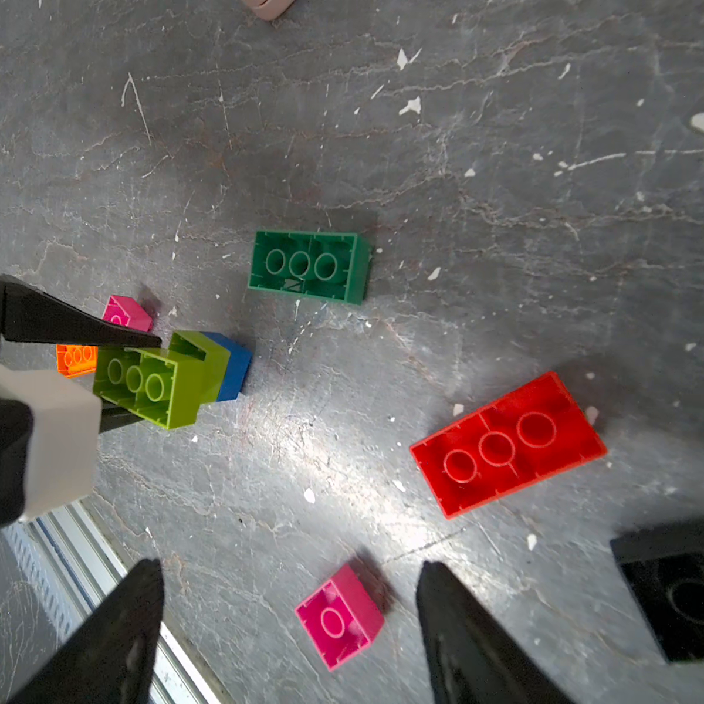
Robot, is the blue brick at pixel (234, 371) under 260 mm from your finger tips? Yes or no?
Answer: yes
Left or right: which way must the jaws travel to line up with the pink brick at pixel (338, 616)?
Answer: right
In the photo, does the red brick at pixel (505, 444) appear to the left of the hand? Yes or no?
Answer: no
After going 30 mm forward, am I still short of the pink brick at pixel (338, 616)? Yes or no?
Answer: yes
What vertical jog, in the gripper's frame, puts the fingertips in line with the pink brick at pixel (338, 616)? A rough figure will do.
Answer: down 121 mm
